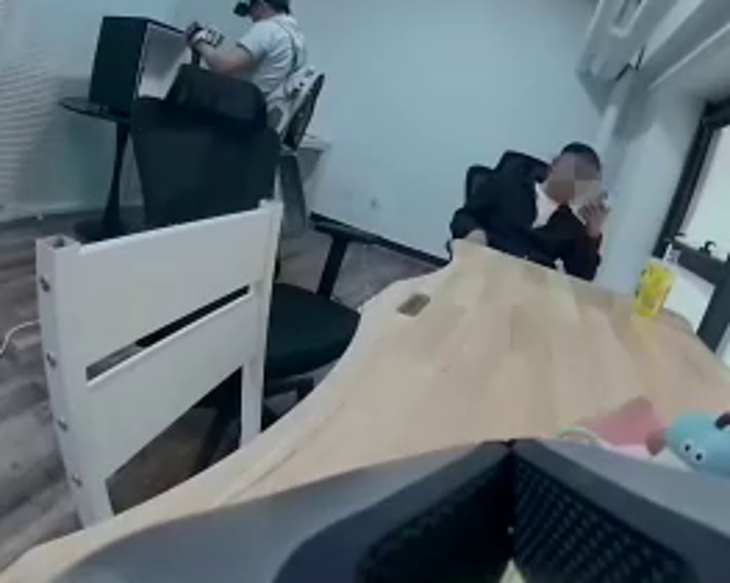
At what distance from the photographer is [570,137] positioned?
2886 millimetres

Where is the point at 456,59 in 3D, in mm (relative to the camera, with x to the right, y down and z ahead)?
(675, -1917, 3074)

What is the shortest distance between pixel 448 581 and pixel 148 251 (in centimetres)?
40.6

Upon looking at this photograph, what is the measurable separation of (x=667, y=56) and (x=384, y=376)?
2.50 meters

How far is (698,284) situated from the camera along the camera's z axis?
1.47 m

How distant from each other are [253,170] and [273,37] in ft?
2.43

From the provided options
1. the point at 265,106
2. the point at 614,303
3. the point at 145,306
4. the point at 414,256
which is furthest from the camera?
the point at 414,256

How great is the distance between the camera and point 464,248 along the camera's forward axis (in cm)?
121.0

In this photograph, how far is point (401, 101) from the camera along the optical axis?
3339 millimetres

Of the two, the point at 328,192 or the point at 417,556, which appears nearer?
the point at 417,556

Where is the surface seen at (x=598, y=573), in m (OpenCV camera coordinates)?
(0.041, 0.058, 0.067)

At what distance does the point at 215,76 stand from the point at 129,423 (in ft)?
3.95

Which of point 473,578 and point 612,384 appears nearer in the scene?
point 473,578

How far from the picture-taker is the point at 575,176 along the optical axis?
1.47 meters

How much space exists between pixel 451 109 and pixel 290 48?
6.037 feet

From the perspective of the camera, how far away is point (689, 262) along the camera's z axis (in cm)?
157.9

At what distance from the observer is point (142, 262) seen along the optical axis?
1.321 feet

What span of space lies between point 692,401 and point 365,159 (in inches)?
132.68

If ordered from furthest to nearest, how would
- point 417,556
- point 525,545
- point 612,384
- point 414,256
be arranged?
1. point 414,256
2. point 612,384
3. point 525,545
4. point 417,556

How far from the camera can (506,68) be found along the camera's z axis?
2936 mm

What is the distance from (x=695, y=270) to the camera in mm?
1520

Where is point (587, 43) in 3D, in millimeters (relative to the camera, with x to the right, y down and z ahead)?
(1338, -1589, 2092)

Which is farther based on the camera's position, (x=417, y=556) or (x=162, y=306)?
(x=162, y=306)
